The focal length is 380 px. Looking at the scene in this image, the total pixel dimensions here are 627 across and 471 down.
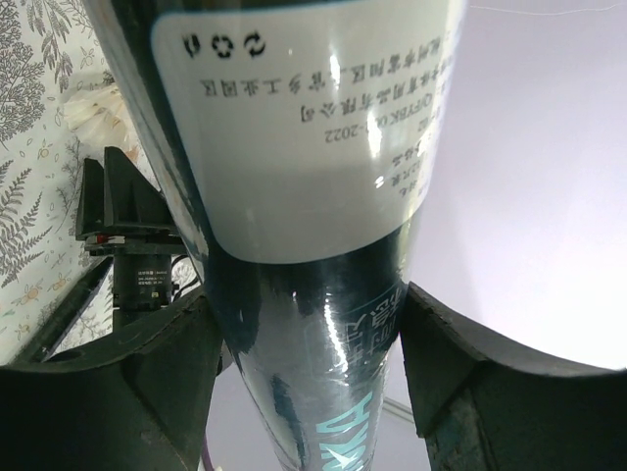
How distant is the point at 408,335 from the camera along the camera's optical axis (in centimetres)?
12.5

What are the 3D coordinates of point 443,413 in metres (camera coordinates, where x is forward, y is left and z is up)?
(0.093, -0.031, -0.043)

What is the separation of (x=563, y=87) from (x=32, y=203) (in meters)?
0.702

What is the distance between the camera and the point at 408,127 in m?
0.070

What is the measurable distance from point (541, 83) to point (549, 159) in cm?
12.4

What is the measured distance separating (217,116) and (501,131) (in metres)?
0.678

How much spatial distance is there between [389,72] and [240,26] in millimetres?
24

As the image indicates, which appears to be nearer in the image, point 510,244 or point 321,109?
point 321,109

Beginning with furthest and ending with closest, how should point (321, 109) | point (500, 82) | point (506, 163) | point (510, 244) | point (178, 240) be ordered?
point (510, 244), point (506, 163), point (500, 82), point (178, 240), point (321, 109)

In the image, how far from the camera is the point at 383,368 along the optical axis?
0.131 metres

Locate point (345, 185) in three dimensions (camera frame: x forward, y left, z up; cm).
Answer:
(7.1, -0.6, 1.0)

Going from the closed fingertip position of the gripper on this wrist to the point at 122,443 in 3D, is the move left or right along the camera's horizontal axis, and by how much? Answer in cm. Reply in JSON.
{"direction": "left", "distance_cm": 3.3}

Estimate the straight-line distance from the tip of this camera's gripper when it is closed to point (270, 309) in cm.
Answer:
5.8

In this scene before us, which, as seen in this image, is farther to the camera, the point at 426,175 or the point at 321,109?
the point at 426,175

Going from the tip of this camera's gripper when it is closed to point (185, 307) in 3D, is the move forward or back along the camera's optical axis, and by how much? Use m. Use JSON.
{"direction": "back", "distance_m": 0.040}

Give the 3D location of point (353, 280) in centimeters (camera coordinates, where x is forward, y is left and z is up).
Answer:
(8.9, -0.9, -0.9)

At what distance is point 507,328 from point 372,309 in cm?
85.9

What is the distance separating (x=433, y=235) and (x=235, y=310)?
73.2cm

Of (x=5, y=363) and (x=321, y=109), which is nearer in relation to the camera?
(x=321, y=109)

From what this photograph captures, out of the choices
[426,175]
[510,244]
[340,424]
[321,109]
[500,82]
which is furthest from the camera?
[510,244]

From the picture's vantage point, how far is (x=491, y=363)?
71mm

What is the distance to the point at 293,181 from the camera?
68mm

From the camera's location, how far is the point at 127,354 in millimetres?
75

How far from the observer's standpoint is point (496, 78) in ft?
1.956

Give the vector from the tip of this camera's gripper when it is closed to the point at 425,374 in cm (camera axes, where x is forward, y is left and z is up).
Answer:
(-4.2, -3.3, -1.9)

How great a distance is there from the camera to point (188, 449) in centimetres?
10.3

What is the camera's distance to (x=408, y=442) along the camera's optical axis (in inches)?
41.17
